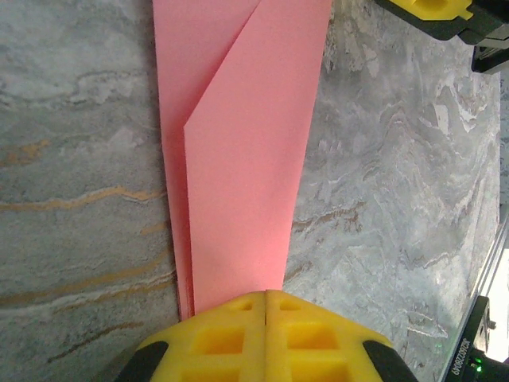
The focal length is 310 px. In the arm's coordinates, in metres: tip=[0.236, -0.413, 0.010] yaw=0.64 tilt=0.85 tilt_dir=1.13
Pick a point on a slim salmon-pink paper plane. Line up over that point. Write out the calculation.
Slim salmon-pink paper plane: pixel (239, 61)
Where the gripper would land: (252, 304)
Gap right in the image: about -0.007 m
Gap up in the image: about 0.071 m
Image right, in the arm's axes = (cos(yaw), sin(yaw)) = (cos(0.64), sin(0.64)) = (0.802, 0.597)
Image up, in the arm's axes = (-sin(yaw), cos(yaw)) = (-0.597, 0.802)
Move = gap right * image right + gap up * image up = -0.007 * (0.802, 0.597) + 0.071 * (-0.597, 0.802) = (-0.048, 0.053) m
Goal = tip + move = (0.236, -0.413) + (-0.048, 0.053) = (0.188, -0.360) m
Distance to move = sqrt((-0.048)^2 + 0.053^2) = 0.072 m
Already lined up (within 0.02 m)? 0.072 >= 0.02, so no
